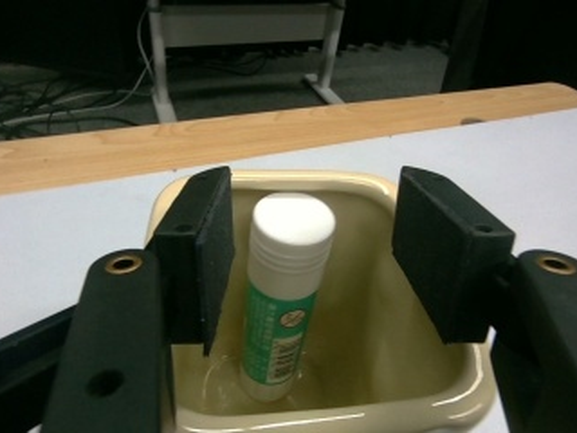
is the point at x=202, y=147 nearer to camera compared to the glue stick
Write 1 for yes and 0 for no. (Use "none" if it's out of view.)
0
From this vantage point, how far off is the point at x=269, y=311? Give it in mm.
133
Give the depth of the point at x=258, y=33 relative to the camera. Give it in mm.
1598
